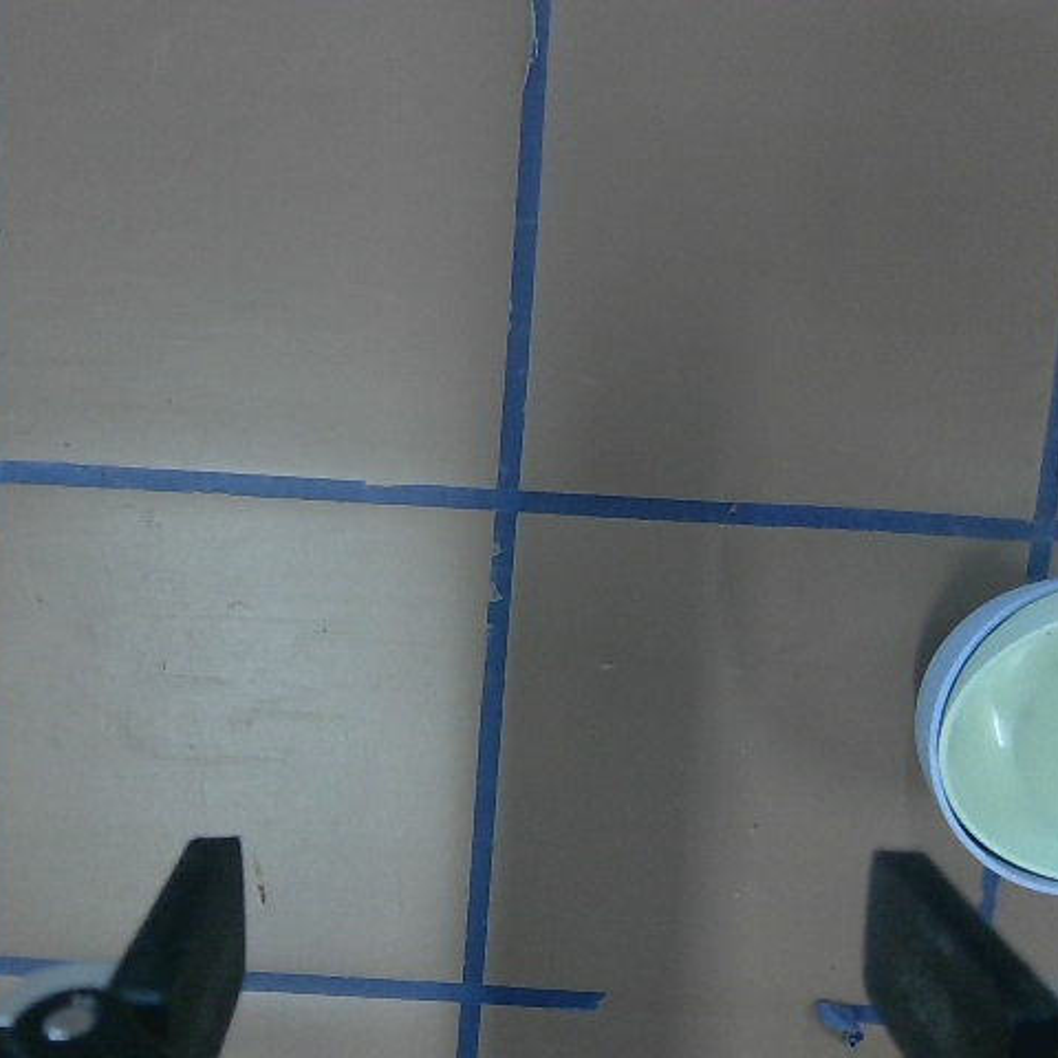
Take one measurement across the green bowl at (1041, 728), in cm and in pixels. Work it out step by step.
Real size ≈ 11.7 cm
Edge pixels: (1040, 600), (1040, 873)
Apparent size = 873 − 600 = 273 px
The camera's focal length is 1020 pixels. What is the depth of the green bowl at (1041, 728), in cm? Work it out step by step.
Distance = focal length × real size ÷ apparent size = 1020 × 11.7 ÷ 273 = 43.7 cm
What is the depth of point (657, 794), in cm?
48.2
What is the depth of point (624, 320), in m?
0.45
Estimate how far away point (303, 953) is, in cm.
49.8
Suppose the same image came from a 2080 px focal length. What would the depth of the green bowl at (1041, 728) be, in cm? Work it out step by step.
Distance = focal length × real size ÷ apparent size = 2080 × 11.7 ÷ 273 = 89.1 cm
